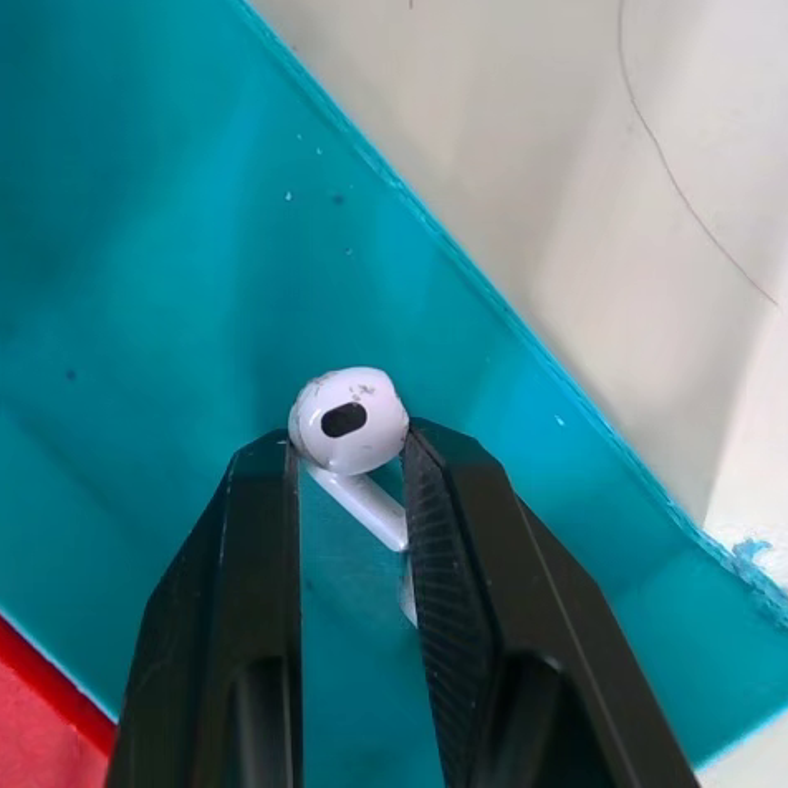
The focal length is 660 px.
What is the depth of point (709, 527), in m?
0.111
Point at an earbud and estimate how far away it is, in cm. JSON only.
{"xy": [346, 416], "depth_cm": 9.2}
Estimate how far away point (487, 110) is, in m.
0.100
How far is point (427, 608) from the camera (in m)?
0.078
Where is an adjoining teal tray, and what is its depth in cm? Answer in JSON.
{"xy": [123, 159], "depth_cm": 9.8}
